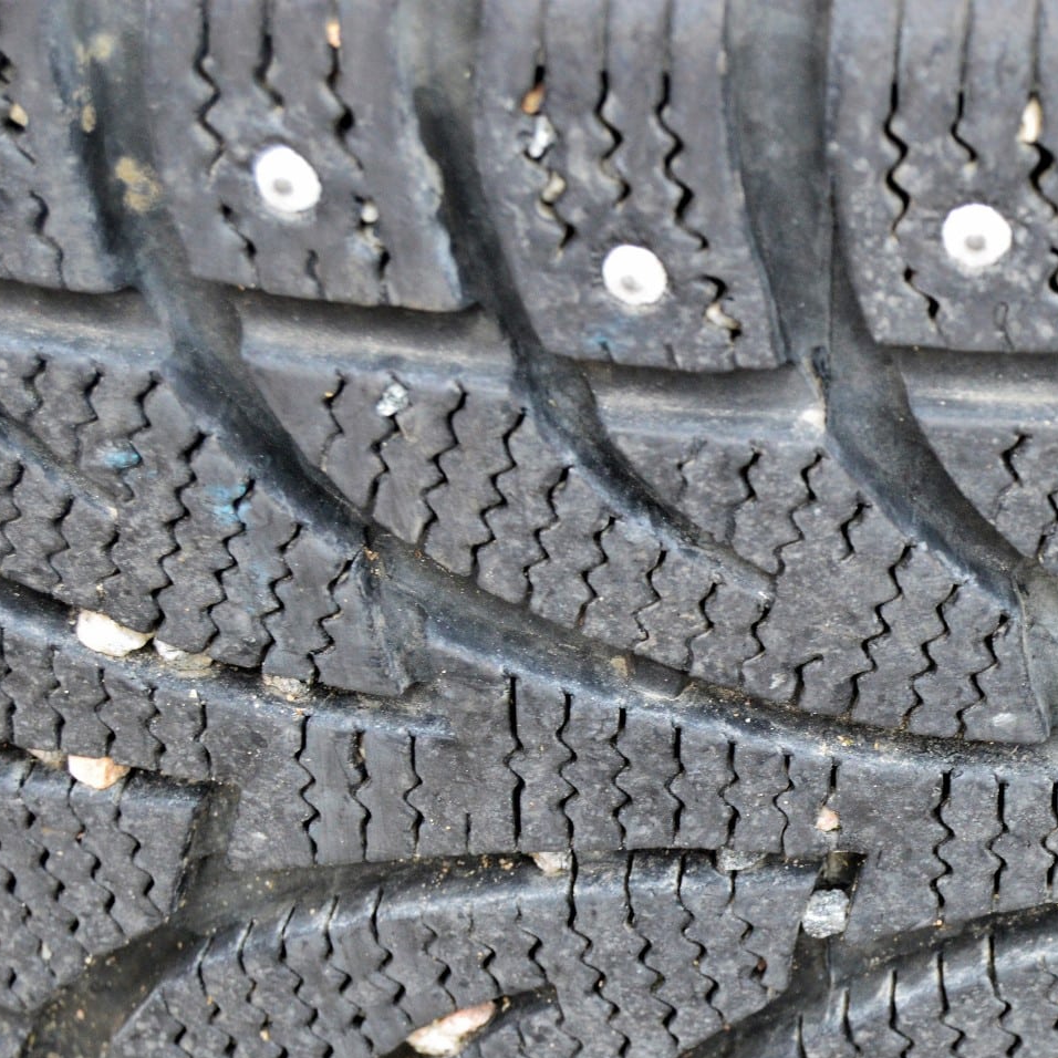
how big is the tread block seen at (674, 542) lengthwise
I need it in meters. 0.090 metres
